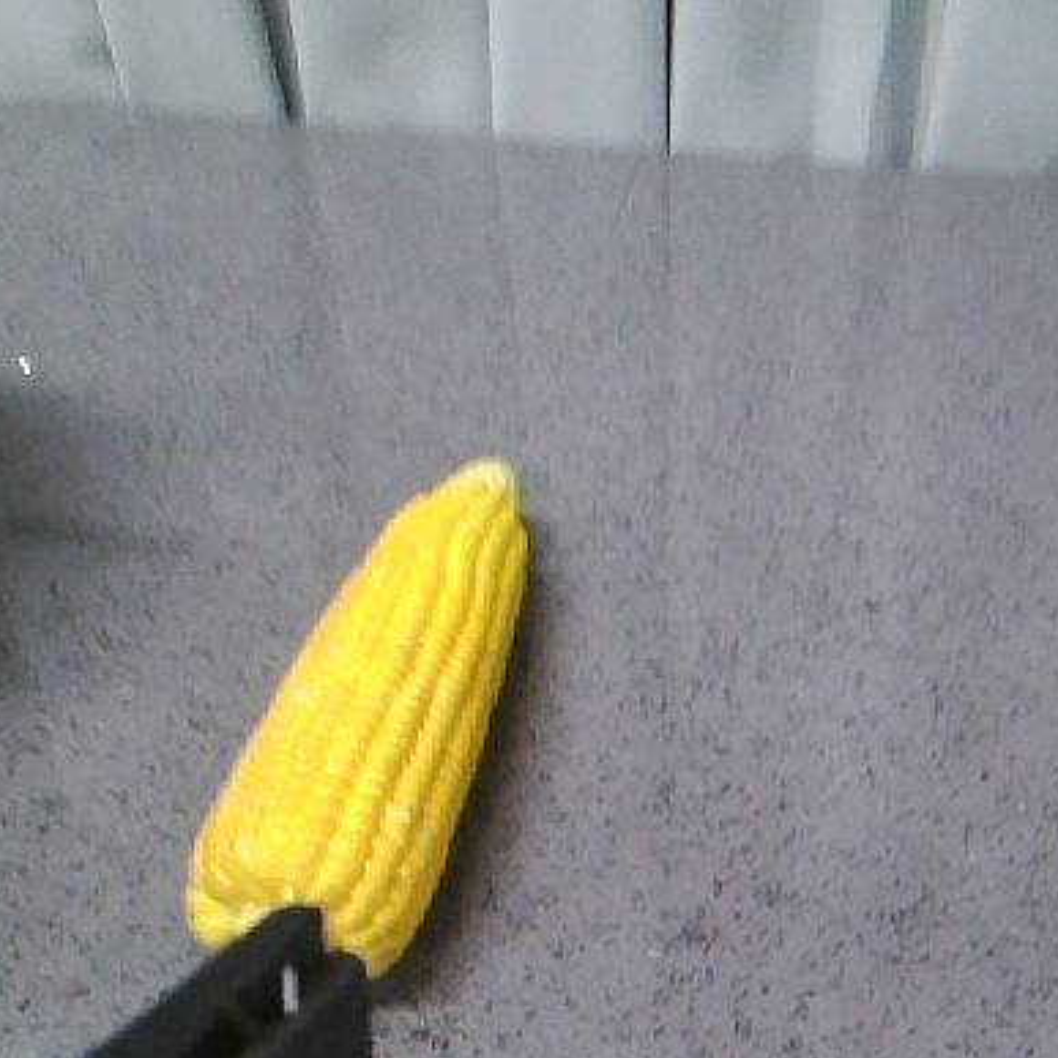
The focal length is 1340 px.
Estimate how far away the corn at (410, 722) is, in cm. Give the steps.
Actual span: about 5.0 cm
Opposite edges: (284, 681), (486, 748)
Span in pixels = sqrt((486 - 284)^2 + (748 - 681)^2) = 213 px
Distance = focal length * actual span / span in pixels = 1340 * 5.0 / 213 = 31.5 cm
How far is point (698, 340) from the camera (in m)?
0.541
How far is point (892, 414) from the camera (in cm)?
50.1
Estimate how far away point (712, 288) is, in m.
0.575
